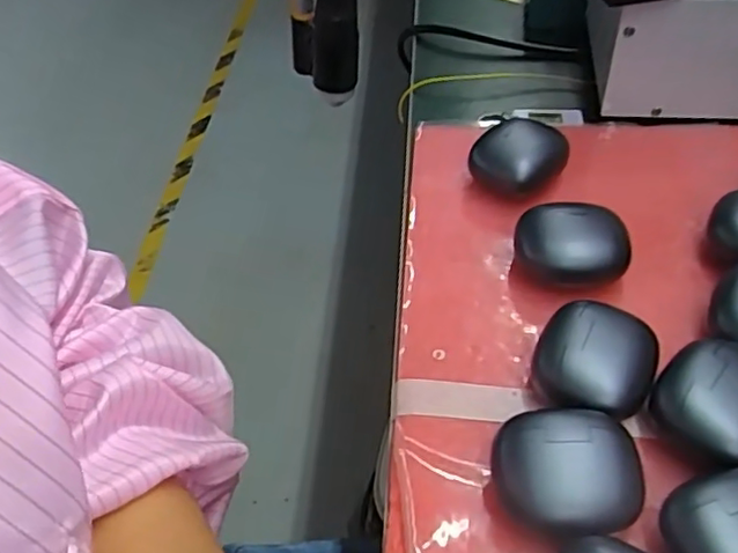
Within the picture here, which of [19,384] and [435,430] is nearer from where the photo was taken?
[19,384]

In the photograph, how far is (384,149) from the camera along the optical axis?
6.972 feet

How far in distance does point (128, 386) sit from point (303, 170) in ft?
6.930

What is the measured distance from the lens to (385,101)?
205.0cm

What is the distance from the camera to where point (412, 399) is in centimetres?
32.5

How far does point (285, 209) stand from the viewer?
232.4cm

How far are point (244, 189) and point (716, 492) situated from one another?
2202 mm

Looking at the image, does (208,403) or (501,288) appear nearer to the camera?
(208,403)

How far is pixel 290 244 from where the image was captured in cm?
228.6

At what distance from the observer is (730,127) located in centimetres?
44.6

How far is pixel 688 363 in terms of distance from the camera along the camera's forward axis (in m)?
0.296

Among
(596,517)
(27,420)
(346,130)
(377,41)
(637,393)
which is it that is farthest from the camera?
(346,130)

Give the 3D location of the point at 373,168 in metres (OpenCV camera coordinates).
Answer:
(0.013, -0.341, 2.175)

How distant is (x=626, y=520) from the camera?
10.27 inches

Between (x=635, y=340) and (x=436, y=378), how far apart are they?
0.302ft

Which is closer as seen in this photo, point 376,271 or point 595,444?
point 595,444

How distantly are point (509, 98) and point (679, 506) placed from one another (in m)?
0.330

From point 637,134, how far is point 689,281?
0.133 m

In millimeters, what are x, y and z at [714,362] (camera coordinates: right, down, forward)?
(146, 36, 291)

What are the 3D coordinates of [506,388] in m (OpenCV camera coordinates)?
(0.064, 0.052, 0.322)

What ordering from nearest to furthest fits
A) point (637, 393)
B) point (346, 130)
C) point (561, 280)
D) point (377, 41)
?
1. point (637, 393)
2. point (561, 280)
3. point (377, 41)
4. point (346, 130)

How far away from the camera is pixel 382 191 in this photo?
7.094ft

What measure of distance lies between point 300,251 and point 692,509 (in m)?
2.091
